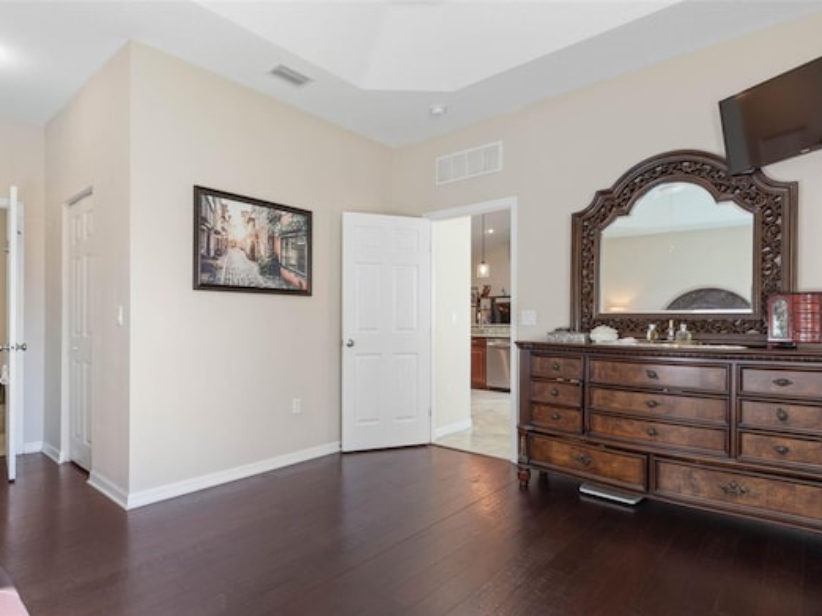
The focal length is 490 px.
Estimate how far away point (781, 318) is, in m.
2.62
